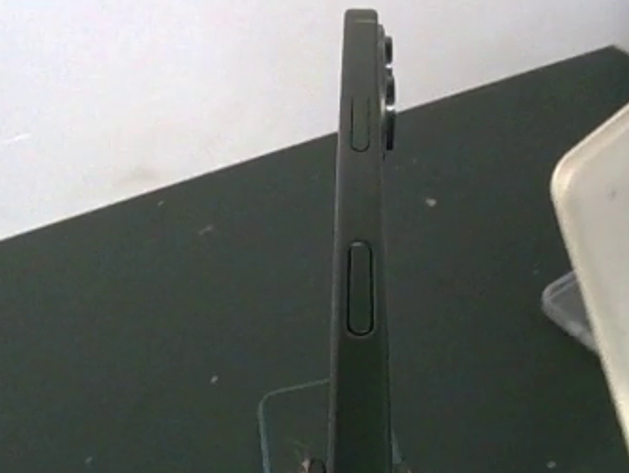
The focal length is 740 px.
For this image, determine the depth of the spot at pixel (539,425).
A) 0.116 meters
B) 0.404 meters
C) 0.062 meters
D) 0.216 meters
B) 0.404 meters
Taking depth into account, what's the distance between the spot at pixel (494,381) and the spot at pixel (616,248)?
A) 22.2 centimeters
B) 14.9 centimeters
B) 14.9 centimeters
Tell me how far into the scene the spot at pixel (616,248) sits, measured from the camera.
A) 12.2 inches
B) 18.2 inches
A) 12.2 inches
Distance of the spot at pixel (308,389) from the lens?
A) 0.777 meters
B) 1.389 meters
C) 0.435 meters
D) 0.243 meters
C) 0.435 meters
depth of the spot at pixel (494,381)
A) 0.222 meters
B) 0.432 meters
B) 0.432 meters
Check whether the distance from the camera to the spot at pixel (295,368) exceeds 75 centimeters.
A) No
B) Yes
A) No
